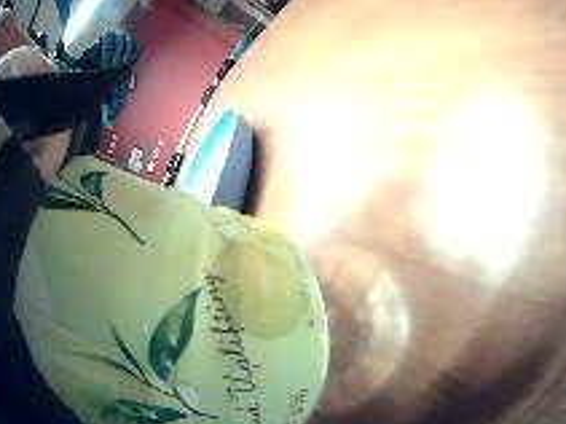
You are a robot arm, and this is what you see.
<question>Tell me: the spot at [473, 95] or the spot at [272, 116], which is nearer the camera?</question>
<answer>The spot at [473, 95]</answer>
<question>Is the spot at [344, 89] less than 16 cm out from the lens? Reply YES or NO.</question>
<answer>YES</answer>
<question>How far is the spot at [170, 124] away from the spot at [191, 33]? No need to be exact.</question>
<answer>About 102 cm</answer>
